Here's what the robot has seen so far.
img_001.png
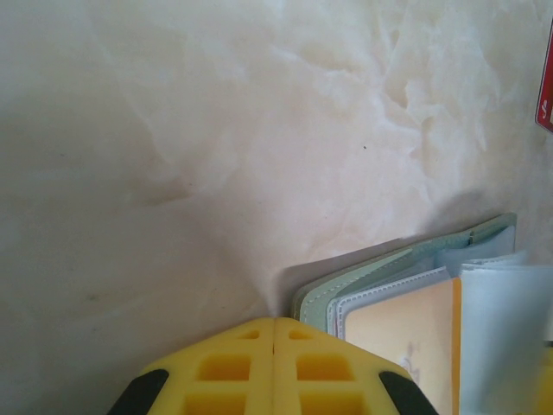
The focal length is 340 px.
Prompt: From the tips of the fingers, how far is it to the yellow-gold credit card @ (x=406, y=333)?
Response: The gap is 64 millimetres.

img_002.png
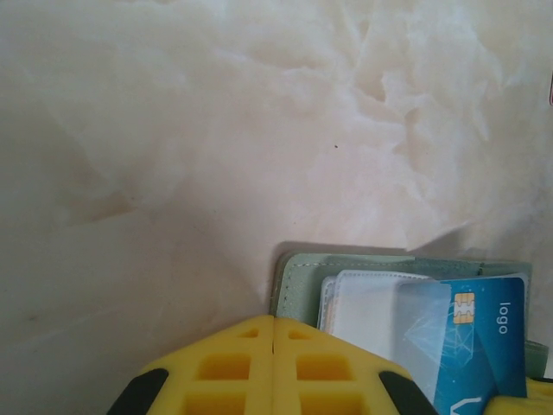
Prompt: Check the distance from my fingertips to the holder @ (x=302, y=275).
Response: 18 millimetres from the fingertips.

